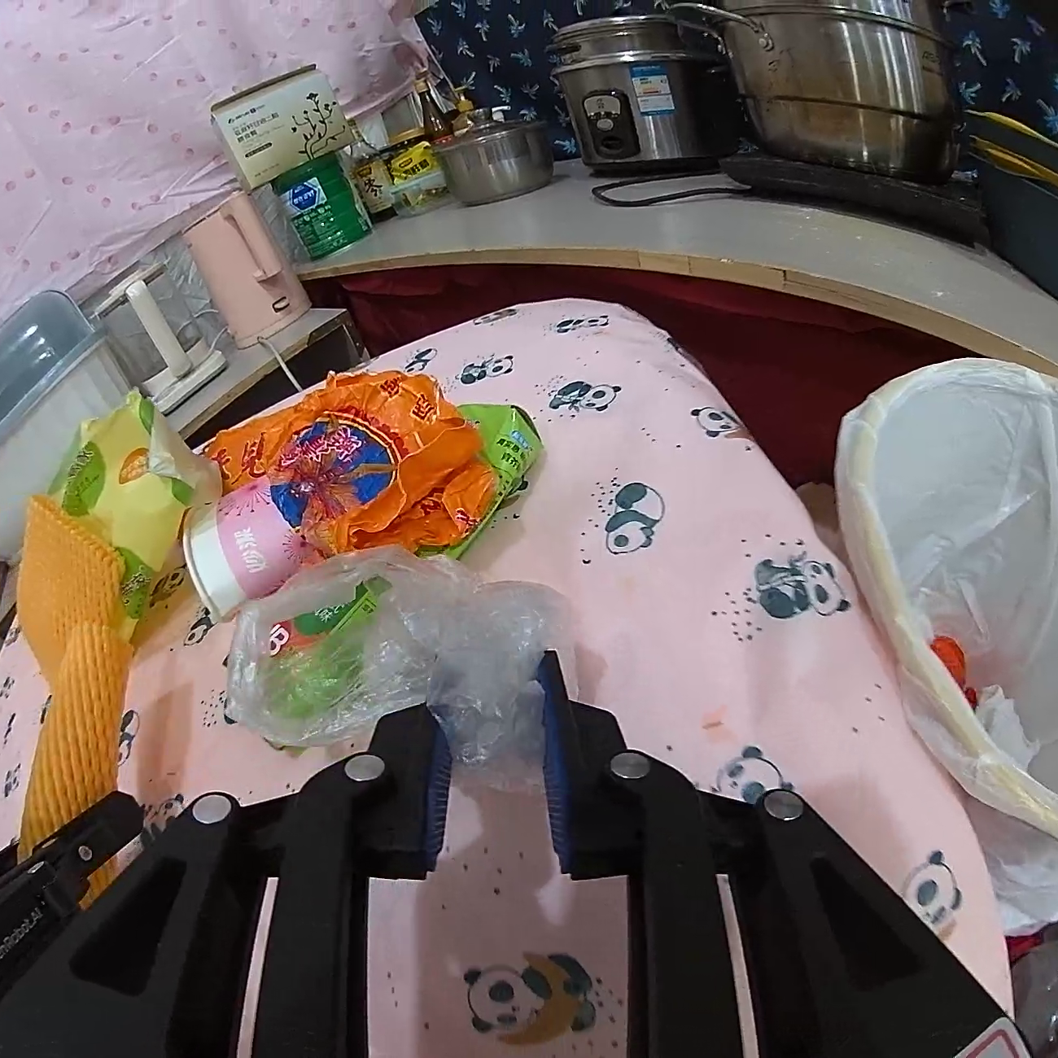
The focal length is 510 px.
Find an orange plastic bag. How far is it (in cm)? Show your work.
Pixel: (373, 461)
Edge pixels: (284, 515), (466, 420)
Size in pixels = √((466 − 284)² + (515 − 420)²) = 205 px
Actual size ≈ 8.2 cm
Depth = focal length × actual size ÷ size in pixels = 510 × 8.2 ÷ 205 = 20.4 cm
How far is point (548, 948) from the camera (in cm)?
10.2
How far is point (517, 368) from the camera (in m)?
0.29
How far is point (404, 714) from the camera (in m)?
0.10
